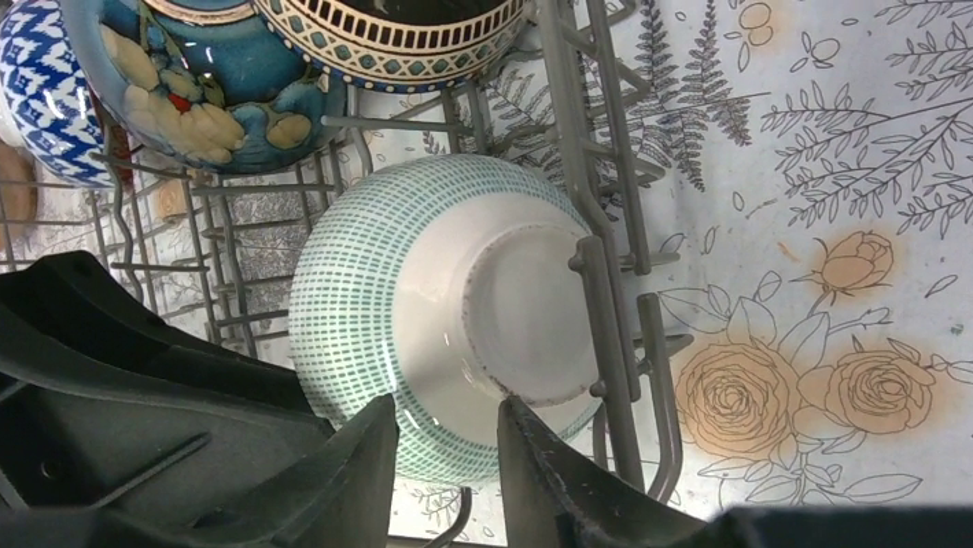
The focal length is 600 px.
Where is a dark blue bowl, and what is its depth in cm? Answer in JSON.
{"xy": [202, 83], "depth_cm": 21.0}
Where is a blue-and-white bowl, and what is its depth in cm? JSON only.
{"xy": [44, 95], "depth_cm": 29.9}
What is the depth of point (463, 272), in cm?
15.2
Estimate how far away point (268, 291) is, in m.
0.35
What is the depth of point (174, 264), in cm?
38.6
